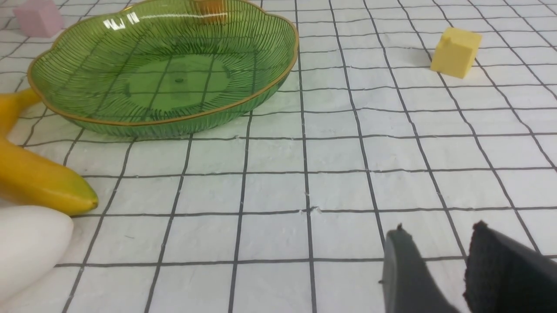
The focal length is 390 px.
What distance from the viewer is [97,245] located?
0.27 metres

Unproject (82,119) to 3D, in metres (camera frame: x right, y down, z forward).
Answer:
(-0.162, -0.035, 0.314)

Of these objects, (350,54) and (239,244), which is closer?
(239,244)

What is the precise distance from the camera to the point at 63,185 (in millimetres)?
275

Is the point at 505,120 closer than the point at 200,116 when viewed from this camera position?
No

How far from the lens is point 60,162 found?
1.072 feet

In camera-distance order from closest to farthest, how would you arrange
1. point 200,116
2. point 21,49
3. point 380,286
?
point 380,286, point 200,116, point 21,49

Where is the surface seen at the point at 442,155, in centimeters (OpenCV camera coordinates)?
(12.6, -0.7, 32.1)

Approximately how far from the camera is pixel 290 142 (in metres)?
0.34

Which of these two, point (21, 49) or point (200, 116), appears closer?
point (200, 116)

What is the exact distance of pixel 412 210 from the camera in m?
0.28

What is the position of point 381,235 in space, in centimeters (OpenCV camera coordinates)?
(6.3, 4.8, 26.5)

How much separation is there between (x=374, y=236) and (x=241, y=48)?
0.29 m

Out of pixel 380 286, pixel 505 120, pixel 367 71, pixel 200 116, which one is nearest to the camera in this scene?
pixel 380 286

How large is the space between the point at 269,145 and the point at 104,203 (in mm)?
135

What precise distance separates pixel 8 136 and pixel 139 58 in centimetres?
15.7

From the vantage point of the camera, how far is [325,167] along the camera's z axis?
1.033 feet

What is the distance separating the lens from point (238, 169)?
0.32 metres

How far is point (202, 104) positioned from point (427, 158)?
8.38 inches

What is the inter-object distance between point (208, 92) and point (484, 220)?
273 millimetres

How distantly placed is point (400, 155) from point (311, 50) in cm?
19.8

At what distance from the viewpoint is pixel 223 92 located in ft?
1.30

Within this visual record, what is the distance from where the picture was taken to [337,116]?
36.4cm
